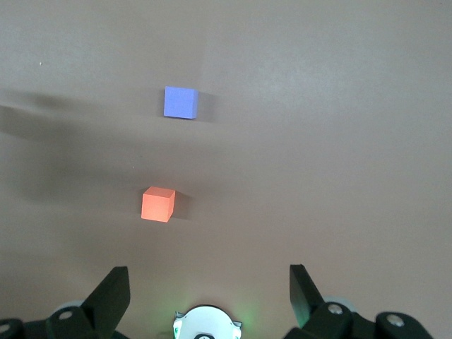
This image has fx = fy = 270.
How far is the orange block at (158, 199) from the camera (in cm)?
64.6
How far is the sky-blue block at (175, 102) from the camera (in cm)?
54.8
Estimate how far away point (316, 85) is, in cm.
59.3
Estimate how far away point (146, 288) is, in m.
0.750
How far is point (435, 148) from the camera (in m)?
0.611
